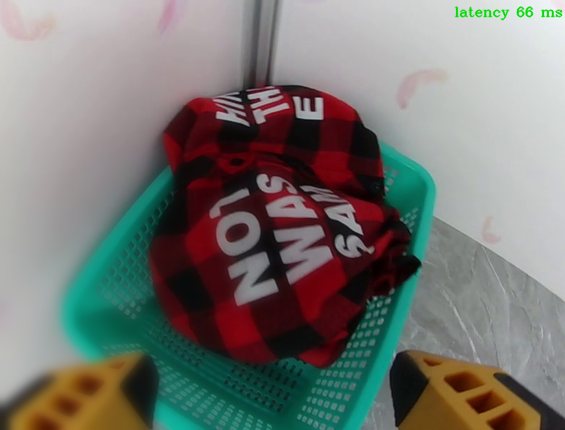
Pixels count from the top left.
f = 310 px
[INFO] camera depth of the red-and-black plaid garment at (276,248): 23 cm
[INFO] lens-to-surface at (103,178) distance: 22 cm
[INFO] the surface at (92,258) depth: 23 cm
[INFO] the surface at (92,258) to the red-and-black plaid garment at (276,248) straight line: 16 cm
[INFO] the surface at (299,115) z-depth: 31 cm
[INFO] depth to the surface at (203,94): 30 cm
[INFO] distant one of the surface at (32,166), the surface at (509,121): the surface at (509,121)
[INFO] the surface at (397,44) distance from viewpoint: 27 cm
